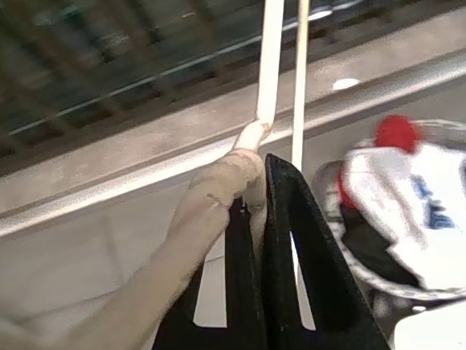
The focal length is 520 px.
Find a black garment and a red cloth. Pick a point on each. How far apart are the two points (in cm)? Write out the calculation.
Black garment: at (366, 244), depth: about 102.4 cm
Red cloth: at (394, 131), depth: about 101.7 cm
Gap in the image plane: about 22.7 cm
Depth gap = 102.4 - 101.7 = 0.7 cm
Straight-line distance = sqrt(gap in the image plane^2 + depth gap^2) = sqrt(22.7^2 + 0.7^2) = 22.7 cm
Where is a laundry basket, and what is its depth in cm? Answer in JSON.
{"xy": [445, 133], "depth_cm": 102.6}
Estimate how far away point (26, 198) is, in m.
1.264
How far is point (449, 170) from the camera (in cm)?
97.8
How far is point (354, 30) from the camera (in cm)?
115.3
